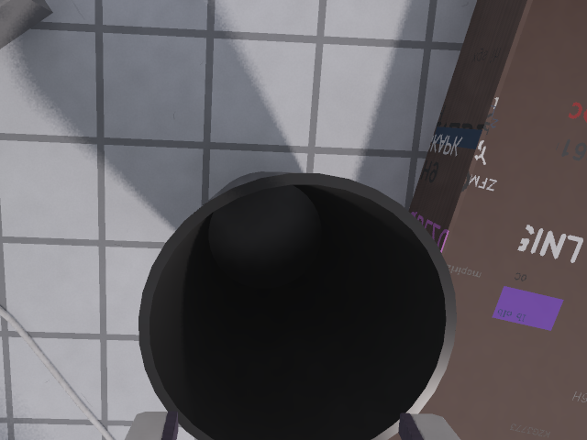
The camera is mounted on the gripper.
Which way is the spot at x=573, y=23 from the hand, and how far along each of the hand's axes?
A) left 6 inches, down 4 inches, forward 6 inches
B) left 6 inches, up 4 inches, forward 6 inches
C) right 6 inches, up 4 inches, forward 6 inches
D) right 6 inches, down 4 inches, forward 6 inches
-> C) right 6 inches, up 4 inches, forward 6 inches
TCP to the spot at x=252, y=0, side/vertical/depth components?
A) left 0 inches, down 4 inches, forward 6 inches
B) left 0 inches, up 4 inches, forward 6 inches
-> B) left 0 inches, up 4 inches, forward 6 inches
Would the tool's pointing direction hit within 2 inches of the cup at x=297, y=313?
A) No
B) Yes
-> B) Yes
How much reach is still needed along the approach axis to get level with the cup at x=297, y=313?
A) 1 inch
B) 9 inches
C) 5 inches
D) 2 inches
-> C) 5 inches
